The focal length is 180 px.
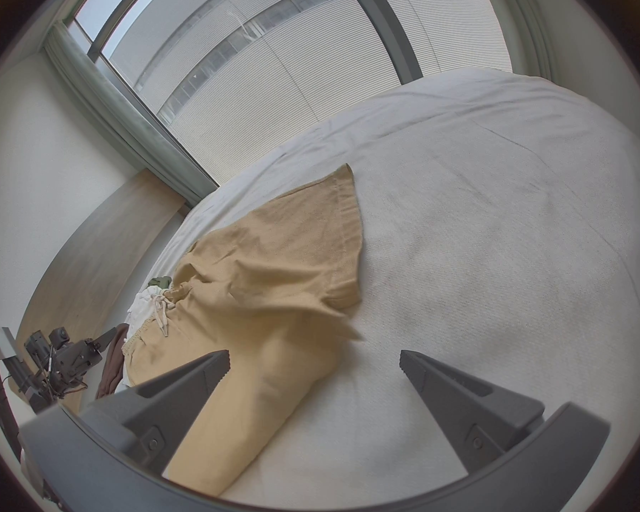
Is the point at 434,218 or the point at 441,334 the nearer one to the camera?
the point at 441,334

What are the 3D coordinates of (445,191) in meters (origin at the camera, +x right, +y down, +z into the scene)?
(0.126, -0.065, 0.159)

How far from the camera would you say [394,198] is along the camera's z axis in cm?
19.0

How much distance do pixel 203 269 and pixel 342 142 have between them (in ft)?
1.28

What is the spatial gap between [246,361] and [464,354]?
0.558ft

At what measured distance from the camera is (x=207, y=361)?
2.74 inches

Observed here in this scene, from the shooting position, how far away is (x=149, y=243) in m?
0.82

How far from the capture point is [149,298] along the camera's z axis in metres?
0.34

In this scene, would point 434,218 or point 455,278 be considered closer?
point 455,278

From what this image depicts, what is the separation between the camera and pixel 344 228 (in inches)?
7.46

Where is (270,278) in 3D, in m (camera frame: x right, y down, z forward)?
(-0.051, 0.023, 0.185)

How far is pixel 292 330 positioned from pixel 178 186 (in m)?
1.41

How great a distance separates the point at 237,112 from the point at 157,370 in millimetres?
1242

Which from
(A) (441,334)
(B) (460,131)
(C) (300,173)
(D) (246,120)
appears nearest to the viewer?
(A) (441,334)

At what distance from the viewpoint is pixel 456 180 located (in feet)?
0.53

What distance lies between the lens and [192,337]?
220 mm

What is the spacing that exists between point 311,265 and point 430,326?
0.369 ft

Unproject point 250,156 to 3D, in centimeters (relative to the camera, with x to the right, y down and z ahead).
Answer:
(-43.1, -62.9, 103.3)

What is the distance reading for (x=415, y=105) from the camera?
0.35 meters

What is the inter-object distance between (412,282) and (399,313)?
0.081 ft

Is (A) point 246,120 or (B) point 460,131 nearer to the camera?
(B) point 460,131

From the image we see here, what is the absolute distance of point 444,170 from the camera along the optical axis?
0.18 meters

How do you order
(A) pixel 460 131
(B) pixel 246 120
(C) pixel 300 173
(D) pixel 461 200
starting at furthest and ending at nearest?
(B) pixel 246 120 → (C) pixel 300 173 → (A) pixel 460 131 → (D) pixel 461 200
